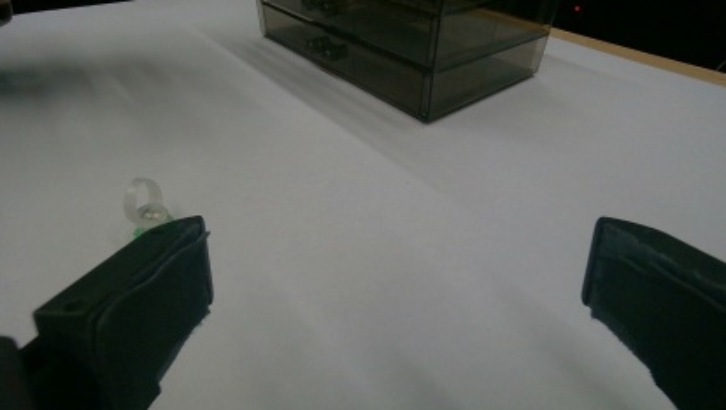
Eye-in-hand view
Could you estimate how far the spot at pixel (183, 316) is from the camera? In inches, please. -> 2.8 in
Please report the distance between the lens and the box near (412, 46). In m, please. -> 0.238 m
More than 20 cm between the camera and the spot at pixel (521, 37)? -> yes
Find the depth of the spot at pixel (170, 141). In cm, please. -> 24.0 cm
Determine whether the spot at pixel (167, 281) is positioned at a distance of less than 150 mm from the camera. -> yes
